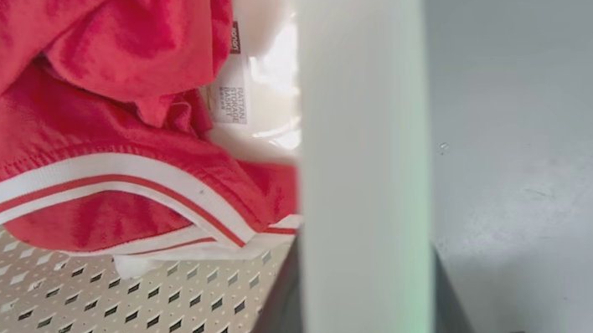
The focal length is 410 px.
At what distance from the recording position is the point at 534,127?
0.970 ft

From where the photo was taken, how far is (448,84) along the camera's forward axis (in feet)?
1.014

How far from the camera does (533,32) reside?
0.886 ft

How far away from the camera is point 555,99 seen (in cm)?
28.2

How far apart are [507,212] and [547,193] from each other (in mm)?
36

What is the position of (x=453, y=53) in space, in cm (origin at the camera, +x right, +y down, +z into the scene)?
(11.8, -8.6, 29.8)

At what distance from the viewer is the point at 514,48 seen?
28.0cm

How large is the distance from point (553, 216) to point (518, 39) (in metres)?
0.150

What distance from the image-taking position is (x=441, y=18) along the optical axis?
29.1cm

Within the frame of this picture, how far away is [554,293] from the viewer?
0.350 meters

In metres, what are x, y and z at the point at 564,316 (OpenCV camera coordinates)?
(0.247, 0.141, 0.356)

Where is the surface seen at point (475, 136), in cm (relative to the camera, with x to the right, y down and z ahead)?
(14.3, -2.4, 31.7)

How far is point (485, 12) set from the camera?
0.278 meters

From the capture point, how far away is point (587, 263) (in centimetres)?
32.5
